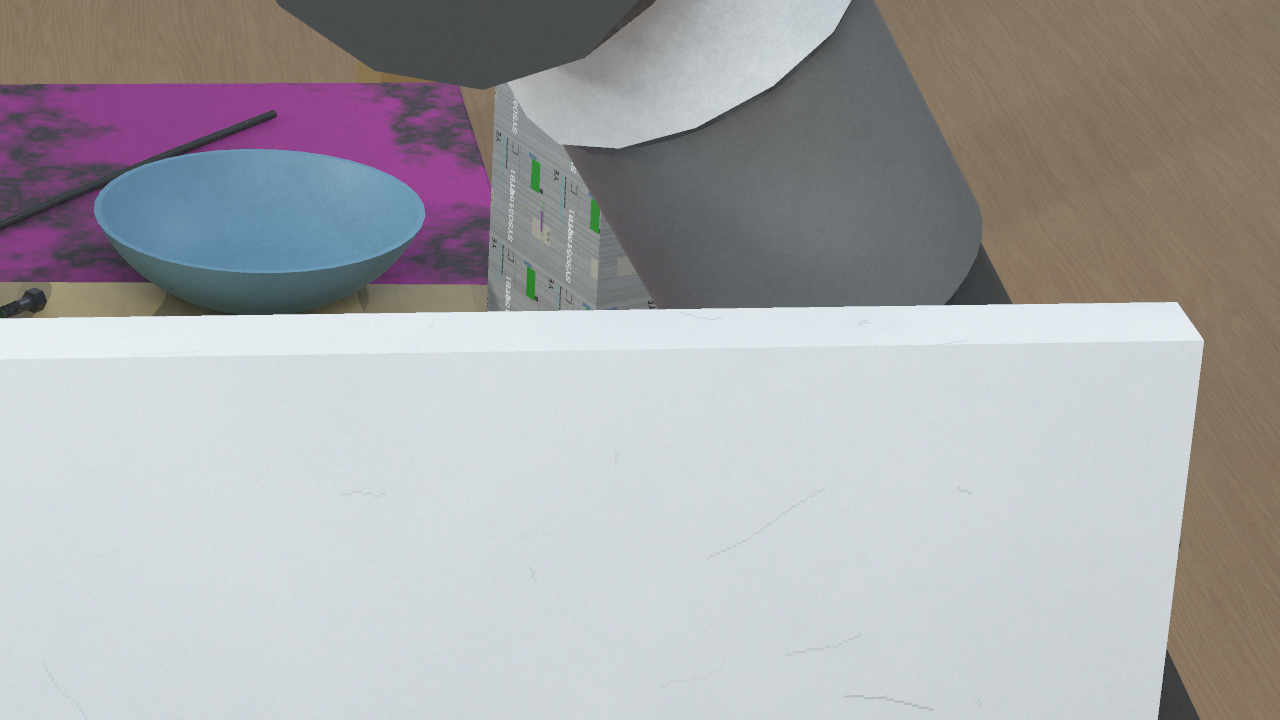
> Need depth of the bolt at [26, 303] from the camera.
5.6 ft from the camera.
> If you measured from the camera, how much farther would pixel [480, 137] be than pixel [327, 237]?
Something like 6.3 ft.
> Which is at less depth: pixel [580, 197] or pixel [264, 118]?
I'd say pixel [580, 197].
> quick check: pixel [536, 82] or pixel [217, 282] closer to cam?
Pixel [536, 82] is closest.
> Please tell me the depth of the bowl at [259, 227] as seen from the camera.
About 5.9 ft from the camera.
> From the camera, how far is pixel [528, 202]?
The camera is 5.5 ft from pixel [528, 202].
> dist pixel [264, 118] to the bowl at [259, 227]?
Roughly 0.5 ft.
